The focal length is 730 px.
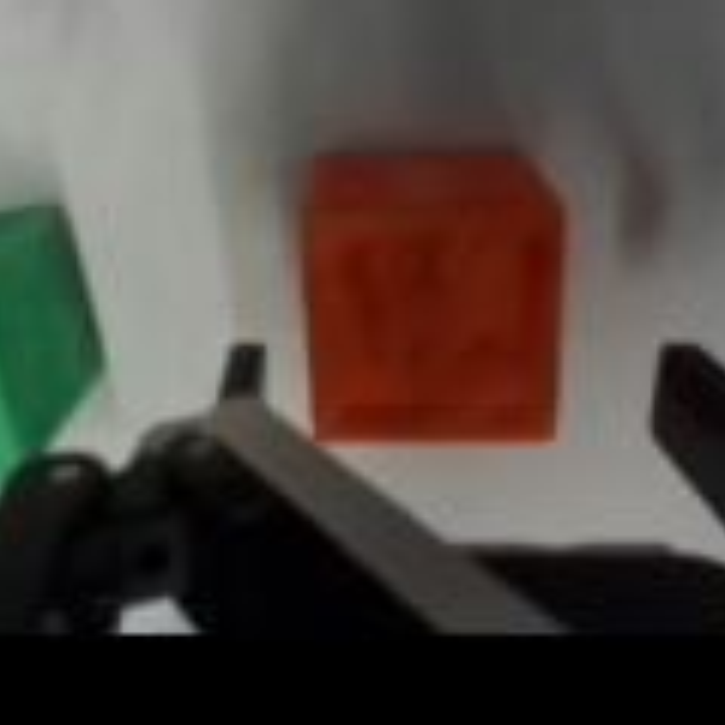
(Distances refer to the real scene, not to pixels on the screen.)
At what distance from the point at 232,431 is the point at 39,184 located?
4.77 inches

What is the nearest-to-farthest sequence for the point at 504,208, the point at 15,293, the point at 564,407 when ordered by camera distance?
the point at 504,208 → the point at 15,293 → the point at 564,407

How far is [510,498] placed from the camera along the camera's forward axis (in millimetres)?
231

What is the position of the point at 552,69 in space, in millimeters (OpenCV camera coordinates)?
(46, -71, 173)

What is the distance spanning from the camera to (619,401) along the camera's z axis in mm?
215

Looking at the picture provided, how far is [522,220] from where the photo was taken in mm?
136

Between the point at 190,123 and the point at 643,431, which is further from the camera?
the point at 643,431

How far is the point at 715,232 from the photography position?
0.629 feet

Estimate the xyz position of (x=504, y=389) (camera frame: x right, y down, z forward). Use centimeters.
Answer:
(2.9, 0.5, 15.3)

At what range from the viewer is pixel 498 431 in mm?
159

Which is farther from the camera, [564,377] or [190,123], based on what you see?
[564,377]

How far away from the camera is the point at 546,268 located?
13.9cm

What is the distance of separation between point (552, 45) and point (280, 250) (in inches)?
3.39

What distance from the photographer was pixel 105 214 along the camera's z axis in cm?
19.2

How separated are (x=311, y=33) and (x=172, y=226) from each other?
63 millimetres

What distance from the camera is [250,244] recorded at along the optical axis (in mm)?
195

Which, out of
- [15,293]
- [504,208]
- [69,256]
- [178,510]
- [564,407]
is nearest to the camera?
[178,510]

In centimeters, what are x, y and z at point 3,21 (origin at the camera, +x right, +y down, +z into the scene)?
(-9.0, -8.5, 16.9)

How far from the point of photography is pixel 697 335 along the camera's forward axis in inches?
8.08

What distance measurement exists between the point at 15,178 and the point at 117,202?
2.9 cm

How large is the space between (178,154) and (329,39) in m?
0.049

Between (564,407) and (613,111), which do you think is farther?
(564,407)
